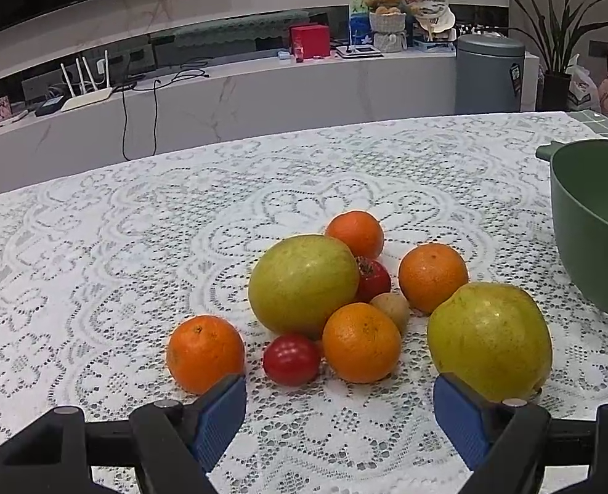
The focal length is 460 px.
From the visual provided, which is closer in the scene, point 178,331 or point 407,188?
point 178,331

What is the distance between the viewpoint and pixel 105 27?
1.575 meters

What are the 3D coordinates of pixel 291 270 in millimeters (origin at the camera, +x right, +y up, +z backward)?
(-7, -14, -267)

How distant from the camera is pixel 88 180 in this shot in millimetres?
585

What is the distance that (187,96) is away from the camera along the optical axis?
1.551 m

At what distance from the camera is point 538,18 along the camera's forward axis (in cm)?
166.0

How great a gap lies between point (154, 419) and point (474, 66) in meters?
1.645

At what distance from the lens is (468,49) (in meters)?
1.443

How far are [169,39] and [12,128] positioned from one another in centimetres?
71.9

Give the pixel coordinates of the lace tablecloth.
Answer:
(90, 294)

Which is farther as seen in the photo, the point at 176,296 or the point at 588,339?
the point at 176,296

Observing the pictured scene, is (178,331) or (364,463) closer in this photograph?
(364,463)

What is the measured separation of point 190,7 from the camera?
1.605 metres

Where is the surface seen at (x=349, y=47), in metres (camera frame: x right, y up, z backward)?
(0.171, 0.804, -1.719)

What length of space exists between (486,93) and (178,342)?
153.7 cm

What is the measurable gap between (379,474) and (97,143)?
65.46 inches

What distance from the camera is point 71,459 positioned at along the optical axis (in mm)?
74

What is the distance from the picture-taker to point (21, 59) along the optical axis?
1559 mm
